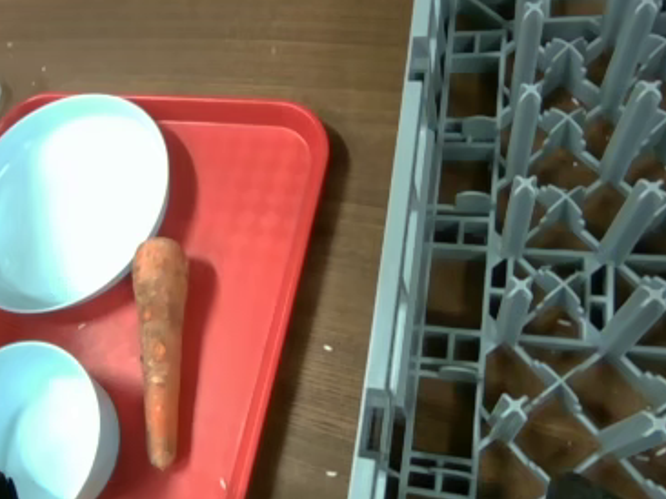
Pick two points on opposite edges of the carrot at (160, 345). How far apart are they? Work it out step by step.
Physical span ≈ 14.3 cm
Opposite edges: (160, 237), (160, 467)
Span in pixels = 467 - 237 = 230 px
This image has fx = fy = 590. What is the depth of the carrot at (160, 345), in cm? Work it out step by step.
Depth = focal length × physical span / span in pixels = 590 × 14.3 / 230 = 36.7 cm
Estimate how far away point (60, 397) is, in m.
0.40
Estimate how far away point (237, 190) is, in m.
0.43
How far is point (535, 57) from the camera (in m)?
0.33
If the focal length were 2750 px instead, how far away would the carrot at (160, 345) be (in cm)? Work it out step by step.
Depth = focal length × physical span / span in pixels = 2750 × 14.3 / 230 = 171.0 cm
